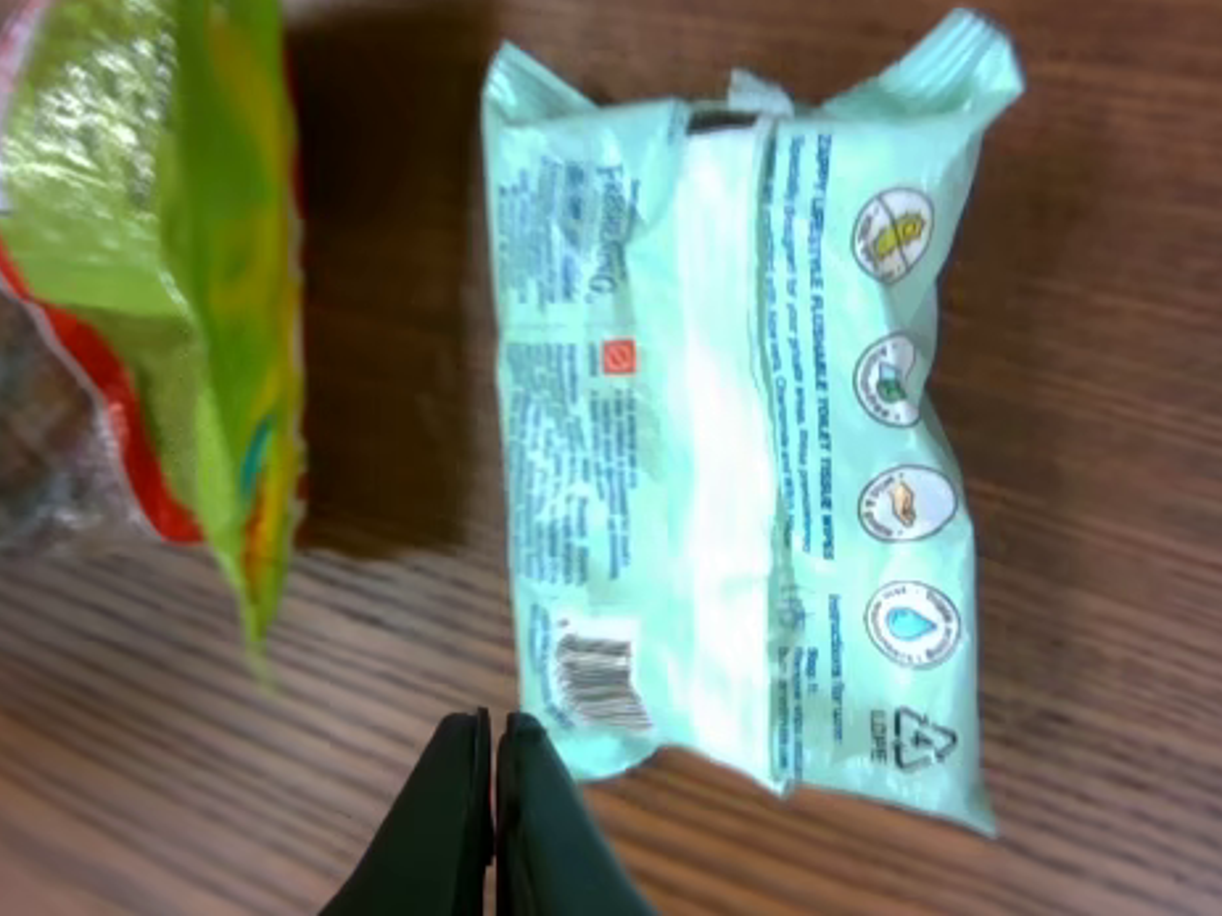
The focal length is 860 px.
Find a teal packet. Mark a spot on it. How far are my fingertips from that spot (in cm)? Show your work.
Where the fingertips would meet: at (488, 752), depth ≈ 9.5 cm
Teal packet: at (742, 531), depth ≈ 12.3 cm
Forward = object depth - fingertip depth = 12.3 - 9.5 = 2.8 cm
Right of the fingertips ≈ 3.6 cm
Down from the fingertips ≈ -2.1 cm
Straight-line distance = √(forward² + right² + down²) = √(2.8² + 3.6² + (-2.1)²) = 5.0 cm
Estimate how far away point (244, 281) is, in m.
0.147
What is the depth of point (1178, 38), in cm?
12.0
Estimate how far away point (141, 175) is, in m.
0.142
